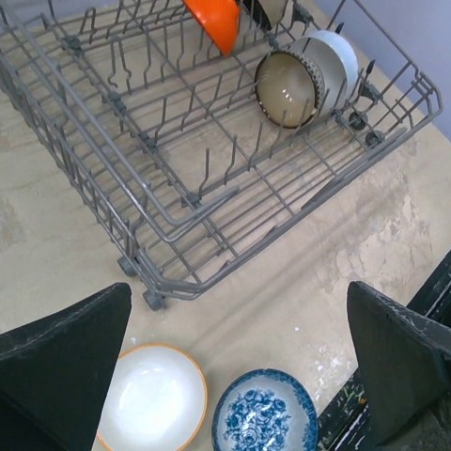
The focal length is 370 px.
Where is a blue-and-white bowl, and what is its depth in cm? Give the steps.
Location: (265, 412)
Edges: (215, 410), (314, 410)
Apparent span = 314 − 215 = 99 px
Real span ≈ 11.2 cm
Distance from the camera = focal length × real span ÷ apparent span = 370 × 11.2 ÷ 99 = 41.9 cm
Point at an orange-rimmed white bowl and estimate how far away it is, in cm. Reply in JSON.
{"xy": [217, 16], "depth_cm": 51.0}
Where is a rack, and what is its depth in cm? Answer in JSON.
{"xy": [154, 127], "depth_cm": 53.2}
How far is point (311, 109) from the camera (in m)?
0.522
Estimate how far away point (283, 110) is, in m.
0.558
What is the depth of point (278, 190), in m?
0.550
